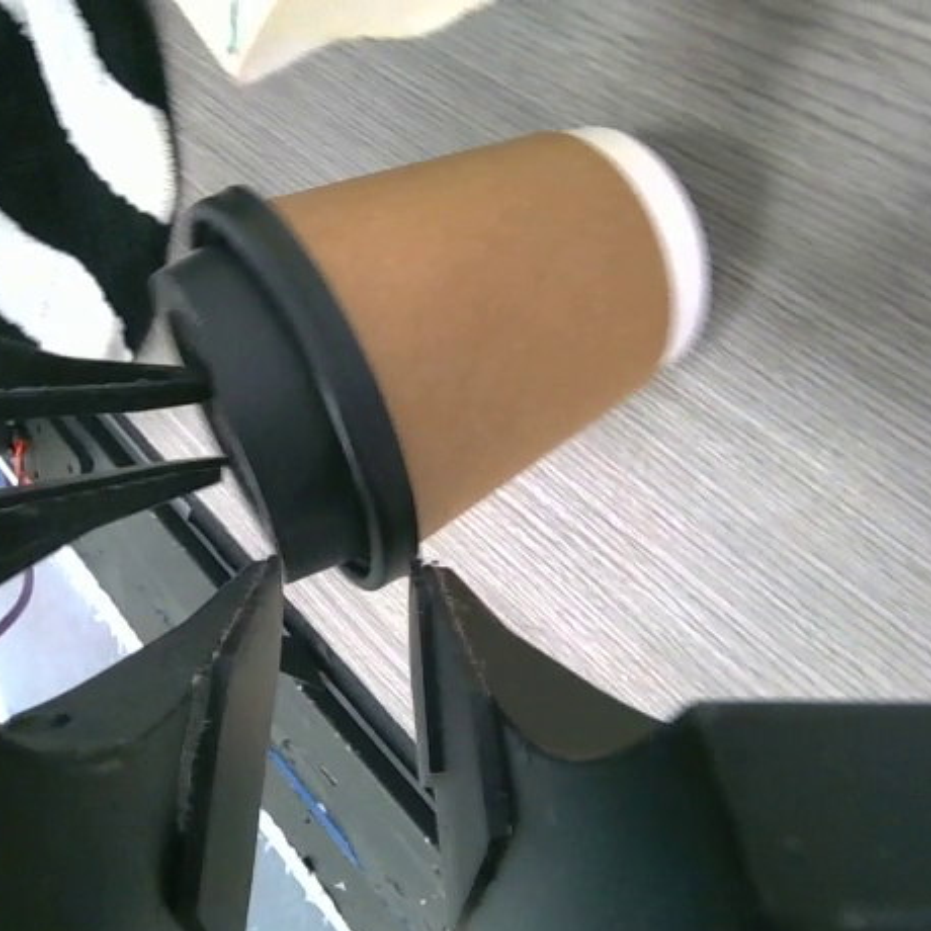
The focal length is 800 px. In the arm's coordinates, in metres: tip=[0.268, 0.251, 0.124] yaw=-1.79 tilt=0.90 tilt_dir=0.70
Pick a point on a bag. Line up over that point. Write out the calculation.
Bag: pixel (251, 39)
Spot straight below the gripper: (368, 570)
Error right in the image ~ -0.027 m
Error up in the image ~ 0.092 m
Image right, in the arm's axes = (cos(yaw), sin(yaw)) = (cos(-1.79), sin(-1.79)) = (-0.217, -0.976)
Image up, in the arm's axes = (-sin(yaw), cos(yaw)) = (0.976, -0.217)
Move = error right * image right + error up * image up = -0.027 * (-0.217, -0.976) + 0.092 * (0.976, -0.217) = (0.096, 0.006) m
Goal = tip + move = (0.268, 0.251) + (0.096, 0.006) = (0.364, 0.257) m
Length of the move = sqrt(0.096**2 + 0.006**2) = 0.096 m
Lined up before moving (within 0.02 m)? 0.096 >= 0.02, so no
